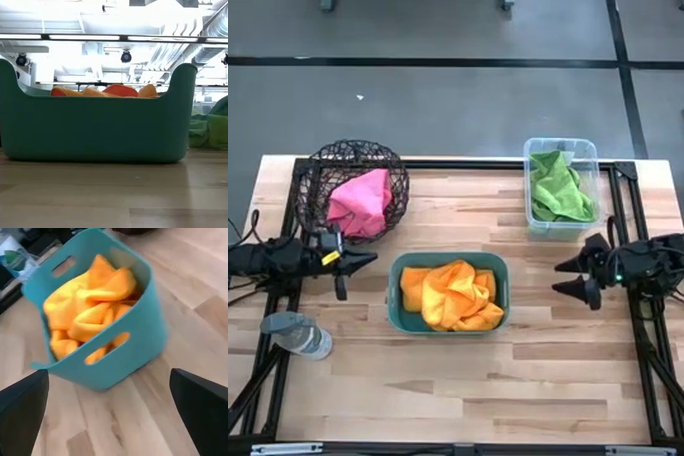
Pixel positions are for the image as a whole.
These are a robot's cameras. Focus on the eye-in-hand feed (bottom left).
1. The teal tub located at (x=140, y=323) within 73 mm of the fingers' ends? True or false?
False.
